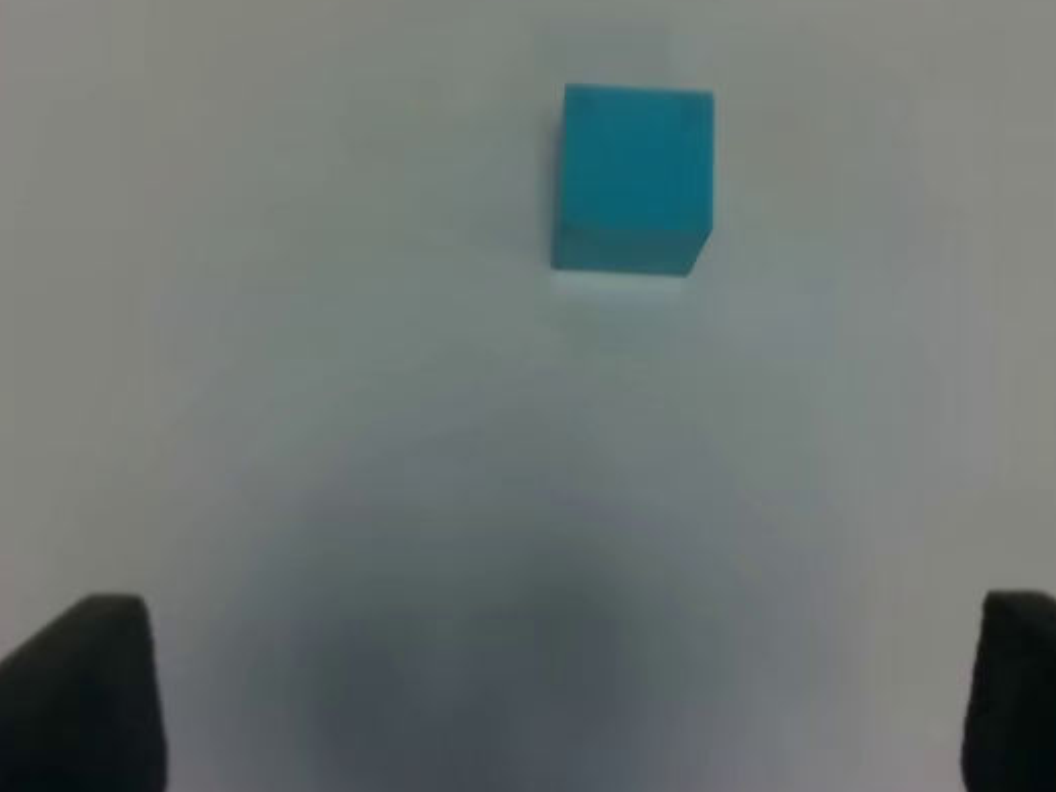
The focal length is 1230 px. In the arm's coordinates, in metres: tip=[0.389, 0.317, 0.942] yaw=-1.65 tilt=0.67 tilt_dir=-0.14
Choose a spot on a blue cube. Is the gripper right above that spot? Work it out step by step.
Blue cube: pixel (636, 193)
Spot straight below the gripper: (522, 656)
Offset right in the picture ≈ 0.029 m
Offset up in the picture ≈ 0.113 m
Picture right, in the arm's axes = (cos(yaw), sin(yaw)) = (cos(-1.65), sin(-1.65)) = (-0.079, -0.997)
Picture up, in the arm's axes = (-sin(yaw), cos(yaw)) = (0.997, -0.079)
Move = offset right × picture right + offset up × picture up = 0.029 × (-0.079, -0.997) + 0.113 × (0.997, -0.079) = (0.110, -0.038) m
Goal = tip + move = (0.389, 0.317) + (0.110, -0.038) = (0.499, 0.279) m
Distance to move = √(0.110² + (-0.038)²) = 0.116 m
Lined up (within 0.02 m)? 0.116 ≥ 0.02, so no
